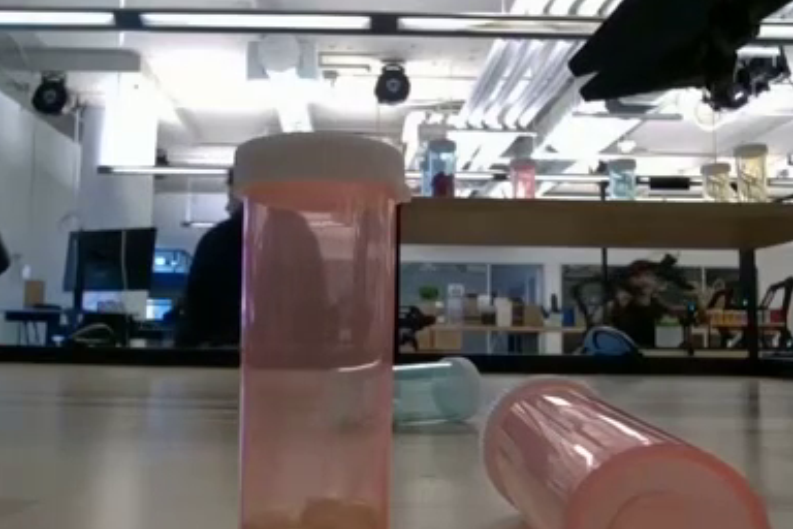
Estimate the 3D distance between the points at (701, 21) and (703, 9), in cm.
1.3
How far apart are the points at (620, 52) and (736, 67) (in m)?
0.11
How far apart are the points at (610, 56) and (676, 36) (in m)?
0.04
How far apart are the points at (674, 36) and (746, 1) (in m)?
0.04
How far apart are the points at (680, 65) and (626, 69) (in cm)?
3.3
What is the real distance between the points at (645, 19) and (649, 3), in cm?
1.0
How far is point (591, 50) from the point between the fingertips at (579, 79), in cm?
3.1
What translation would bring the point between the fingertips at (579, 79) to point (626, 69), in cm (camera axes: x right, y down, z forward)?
3.5, -1.0, 0.9
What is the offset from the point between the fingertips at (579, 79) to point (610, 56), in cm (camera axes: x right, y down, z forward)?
0.7, -0.3, -3.7
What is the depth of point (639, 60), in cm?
45.9
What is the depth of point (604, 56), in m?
0.42
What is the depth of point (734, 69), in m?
0.46
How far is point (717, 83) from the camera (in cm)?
47.2
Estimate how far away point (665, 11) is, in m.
0.40
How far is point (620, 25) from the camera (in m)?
0.41
